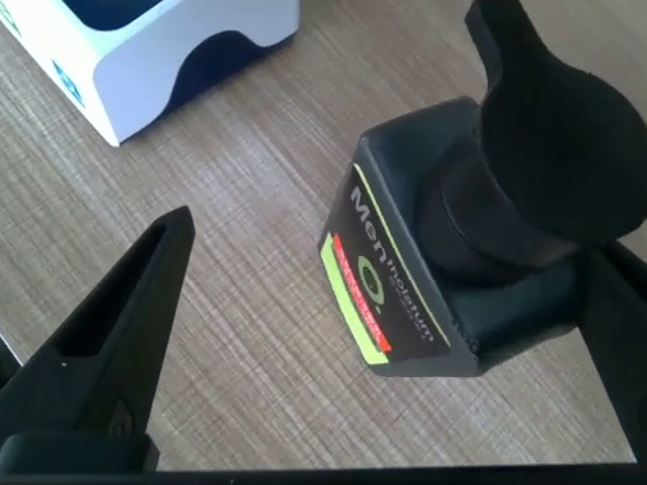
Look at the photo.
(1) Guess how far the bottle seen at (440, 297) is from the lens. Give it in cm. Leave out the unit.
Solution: 8.9
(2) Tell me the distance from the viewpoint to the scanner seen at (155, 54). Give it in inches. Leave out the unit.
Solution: 6.3
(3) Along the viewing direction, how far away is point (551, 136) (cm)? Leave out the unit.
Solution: 6.5
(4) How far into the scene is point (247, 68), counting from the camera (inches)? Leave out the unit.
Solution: 8.5
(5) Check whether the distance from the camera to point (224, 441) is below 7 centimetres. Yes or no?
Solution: No
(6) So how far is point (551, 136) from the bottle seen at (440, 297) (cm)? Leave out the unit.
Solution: 3.8
